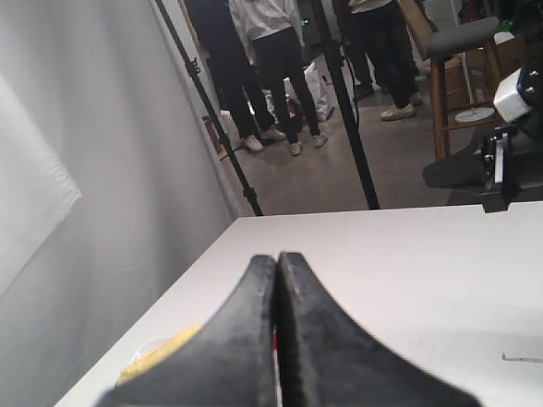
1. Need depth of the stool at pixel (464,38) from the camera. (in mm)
2179 millimetres
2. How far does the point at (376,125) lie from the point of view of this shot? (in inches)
146.8 inches
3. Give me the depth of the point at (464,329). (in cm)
56.2 centimetres
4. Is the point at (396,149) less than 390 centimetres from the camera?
yes
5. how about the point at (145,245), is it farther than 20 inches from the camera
yes
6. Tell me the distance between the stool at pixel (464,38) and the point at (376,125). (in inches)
61.4 inches
